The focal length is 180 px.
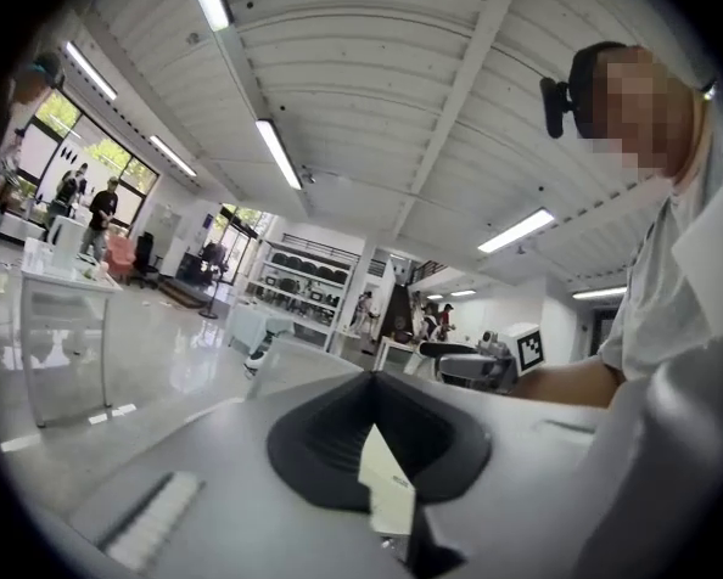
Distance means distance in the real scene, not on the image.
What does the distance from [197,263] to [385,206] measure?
5495mm

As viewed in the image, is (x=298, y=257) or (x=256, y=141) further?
(x=298, y=257)

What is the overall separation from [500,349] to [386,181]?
8.788ft

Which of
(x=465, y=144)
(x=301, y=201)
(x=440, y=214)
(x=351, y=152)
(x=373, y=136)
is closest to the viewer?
(x=465, y=144)

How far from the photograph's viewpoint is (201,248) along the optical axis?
4615 mm

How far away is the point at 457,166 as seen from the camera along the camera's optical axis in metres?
1.67

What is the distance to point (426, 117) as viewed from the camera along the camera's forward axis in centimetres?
124.7

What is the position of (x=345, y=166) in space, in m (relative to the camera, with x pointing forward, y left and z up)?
(2.263, 0.239, 1.731)

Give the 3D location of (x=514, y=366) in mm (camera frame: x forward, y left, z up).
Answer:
(211, -223, -116)

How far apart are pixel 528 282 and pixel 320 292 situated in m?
4.59

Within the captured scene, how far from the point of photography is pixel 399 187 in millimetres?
2395

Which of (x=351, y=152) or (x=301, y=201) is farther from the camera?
(x=301, y=201)

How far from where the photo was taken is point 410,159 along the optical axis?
6.033 feet

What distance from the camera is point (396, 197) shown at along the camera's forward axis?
2651mm

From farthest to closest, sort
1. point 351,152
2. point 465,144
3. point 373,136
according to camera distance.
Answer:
point 351,152
point 373,136
point 465,144

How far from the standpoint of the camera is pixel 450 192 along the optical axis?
6.970 ft

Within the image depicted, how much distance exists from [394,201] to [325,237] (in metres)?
3.27

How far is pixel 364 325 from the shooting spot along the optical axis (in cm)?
567.3

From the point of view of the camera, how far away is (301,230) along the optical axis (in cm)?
556.6

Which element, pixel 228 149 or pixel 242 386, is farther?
pixel 228 149

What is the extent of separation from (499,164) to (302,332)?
4.24 meters

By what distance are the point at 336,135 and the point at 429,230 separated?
2290 millimetres

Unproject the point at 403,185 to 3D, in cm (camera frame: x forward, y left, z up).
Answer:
(231.9, -58.5, 146.4)
